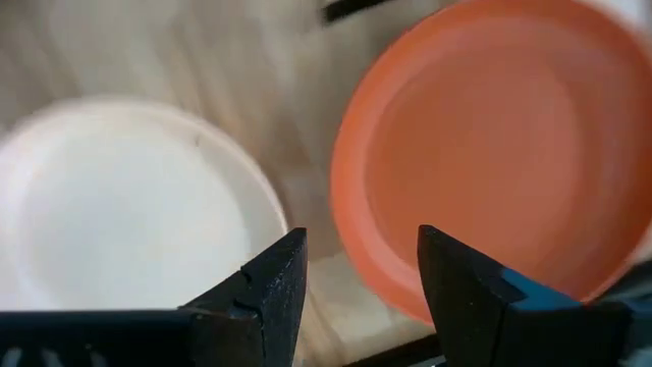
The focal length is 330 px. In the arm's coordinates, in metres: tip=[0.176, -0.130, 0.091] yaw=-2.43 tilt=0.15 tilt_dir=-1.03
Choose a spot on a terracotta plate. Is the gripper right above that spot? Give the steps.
Terracotta plate: at (489, 144)
Where the gripper would land: (346, 185)
Gap right in the image ~ 0.090 m
Gap up in the image ~ 0.024 m
Image right, in the arm's axes = (cos(yaw), sin(yaw)) = (cos(-2.43), sin(-2.43)) = (-0.757, -0.653)
Image up, in the arm's axes = (-sin(yaw), cos(yaw)) = (0.653, -0.757)
Move = gap right * image right + gap up * image up = 0.090 * (-0.757, -0.653) + 0.024 * (0.653, -0.757) = (-0.052, -0.077) m
Target = tip + move = (0.176, -0.130) + (-0.052, -0.077) = (0.124, -0.207) m
Length of the move = sqrt((-0.052)**2 + (-0.077)**2) = 0.093 m
Lined up (within 0.02 m)? 0.093 >= 0.02, so no
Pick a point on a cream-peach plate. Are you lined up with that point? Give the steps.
Cream-peach plate: at (133, 205)
Where the gripper would land: (346, 185)
Gap right in the image ~ -0.136 m
Gap up in the image ~ -0.017 m
Image right, in the arm's axes = (cos(yaw), sin(yaw)) = (cos(-2.43), sin(-2.43)) = (-0.757, -0.653)
Image up, in the arm's axes = (-sin(yaw), cos(yaw)) = (0.653, -0.757)
Move = gap right * image right + gap up * image up = -0.136 * (-0.757, -0.653) + (-0.017) * (0.653, -0.757) = (0.092, 0.102) m
Target = tip + move = (0.176, -0.130) + (0.092, 0.102) = (0.268, -0.028) m
Length of the move = sqrt(0.092**2 + 0.102**2) = 0.137 m
Lined up (within 0.02 m)? 0.137 >= 0.02, so no
